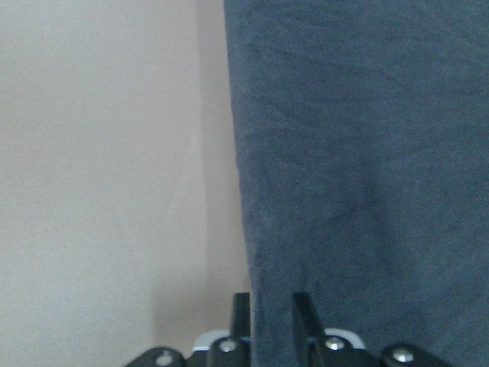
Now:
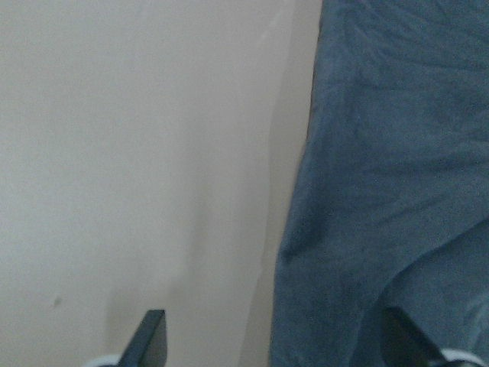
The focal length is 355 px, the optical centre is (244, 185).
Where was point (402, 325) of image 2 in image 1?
on the gripper
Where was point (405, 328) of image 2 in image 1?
on the gripper
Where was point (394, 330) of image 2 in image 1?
on the gripper
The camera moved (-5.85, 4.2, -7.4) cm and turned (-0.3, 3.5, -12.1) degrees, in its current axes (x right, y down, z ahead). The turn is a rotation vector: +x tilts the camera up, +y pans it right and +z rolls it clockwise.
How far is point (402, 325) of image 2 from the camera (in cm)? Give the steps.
In image 1: it moves with the camera, so can't triangulate
Depth ≈ 12.8 cm
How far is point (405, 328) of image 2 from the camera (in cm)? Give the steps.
In image 1: it moves with the camera, so can't triangulate
Depth ≈ 12.5 cm
